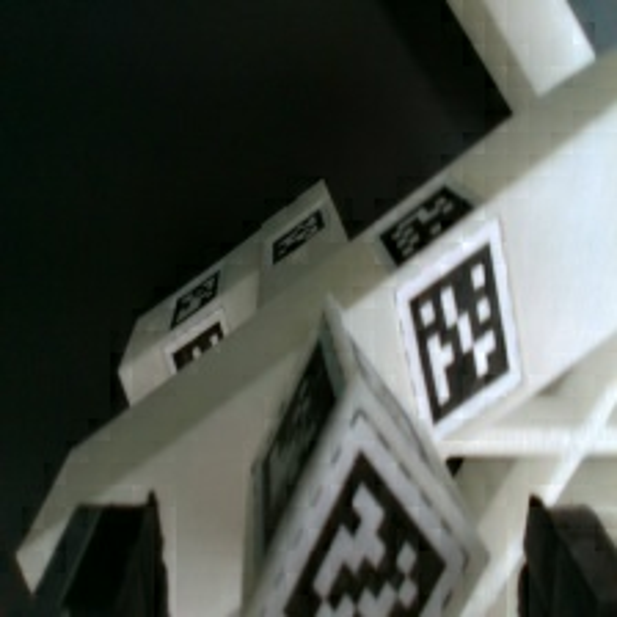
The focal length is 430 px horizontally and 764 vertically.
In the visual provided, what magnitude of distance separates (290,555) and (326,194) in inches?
4.65

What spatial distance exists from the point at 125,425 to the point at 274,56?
106mm

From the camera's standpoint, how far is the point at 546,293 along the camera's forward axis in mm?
104

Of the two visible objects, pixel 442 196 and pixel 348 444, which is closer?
pixel 348 444

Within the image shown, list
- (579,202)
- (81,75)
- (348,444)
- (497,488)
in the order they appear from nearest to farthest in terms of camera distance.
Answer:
(348,444)
(579,202)
(497,488)
(81,75)

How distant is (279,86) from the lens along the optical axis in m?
0.19

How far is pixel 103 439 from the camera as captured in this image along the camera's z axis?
12.5 cm

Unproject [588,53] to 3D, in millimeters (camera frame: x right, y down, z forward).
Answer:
(104, -53, 165)

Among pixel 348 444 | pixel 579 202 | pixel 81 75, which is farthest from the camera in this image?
pixel 81 75

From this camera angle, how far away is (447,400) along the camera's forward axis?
10.7cm

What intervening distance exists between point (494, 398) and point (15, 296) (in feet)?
0.64

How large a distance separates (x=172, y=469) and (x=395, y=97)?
133 mm

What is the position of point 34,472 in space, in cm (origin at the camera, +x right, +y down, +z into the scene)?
(-13.1, 4.5, 20.5)

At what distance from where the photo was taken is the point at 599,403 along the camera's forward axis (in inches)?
4.51

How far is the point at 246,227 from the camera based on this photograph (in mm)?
195

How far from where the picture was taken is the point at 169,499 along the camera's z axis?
4.15 inches

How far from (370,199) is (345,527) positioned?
13.7 centimetres

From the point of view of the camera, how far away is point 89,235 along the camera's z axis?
19.0 cm

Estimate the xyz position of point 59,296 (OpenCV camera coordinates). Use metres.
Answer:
(-0.112, -0.002, 0.193)

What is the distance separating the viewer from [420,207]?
0.390 ft

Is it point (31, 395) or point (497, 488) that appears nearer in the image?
point (497, 488)
